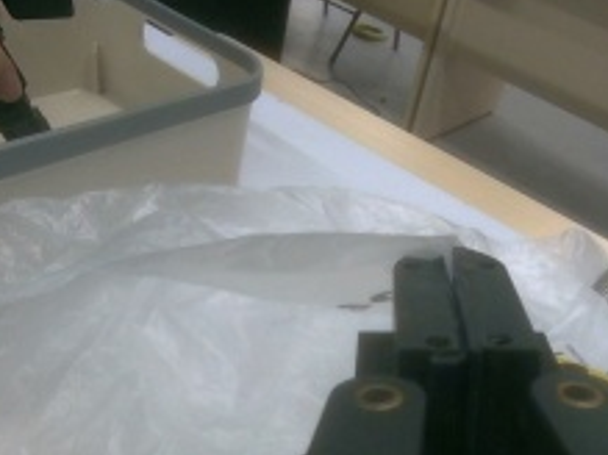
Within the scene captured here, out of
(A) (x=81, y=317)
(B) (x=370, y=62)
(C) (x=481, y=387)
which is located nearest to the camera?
(C) (x=481, y=387)

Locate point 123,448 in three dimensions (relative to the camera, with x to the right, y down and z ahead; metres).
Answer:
(-0.076, 0.095, 0.267)

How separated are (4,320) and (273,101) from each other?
1.042 ft

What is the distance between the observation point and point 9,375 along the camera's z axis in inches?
11.43

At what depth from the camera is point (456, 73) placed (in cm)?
194.1

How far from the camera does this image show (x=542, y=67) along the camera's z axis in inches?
62.84

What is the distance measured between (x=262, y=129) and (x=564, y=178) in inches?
69.54

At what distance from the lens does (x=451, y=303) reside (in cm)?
9.3

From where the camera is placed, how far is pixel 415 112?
1.914 m

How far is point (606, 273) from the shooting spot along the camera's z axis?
1.045 ft

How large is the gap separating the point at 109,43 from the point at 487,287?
1.483 ft

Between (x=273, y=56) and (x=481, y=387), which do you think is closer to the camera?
(x=481, y=387)

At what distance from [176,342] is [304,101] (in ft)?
1.140

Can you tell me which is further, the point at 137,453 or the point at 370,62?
the point at 370,62

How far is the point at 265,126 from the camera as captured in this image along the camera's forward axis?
0.516m

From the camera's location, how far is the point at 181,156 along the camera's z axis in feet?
1.206

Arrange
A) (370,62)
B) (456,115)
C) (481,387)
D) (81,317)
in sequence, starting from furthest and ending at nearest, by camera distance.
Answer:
(370,62)
(456,115)
(81,317)
(481,387)

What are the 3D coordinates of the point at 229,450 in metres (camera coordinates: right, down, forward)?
(-0.032, 0.099, 0.270)

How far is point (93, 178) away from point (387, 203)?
0.493 feet

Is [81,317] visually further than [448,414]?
Yes

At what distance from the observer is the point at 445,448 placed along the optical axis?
78 millimetres

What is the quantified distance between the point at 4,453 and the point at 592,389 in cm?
25.8

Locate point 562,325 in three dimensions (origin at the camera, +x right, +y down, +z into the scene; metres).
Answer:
(0.143, 0.054, 0.316)
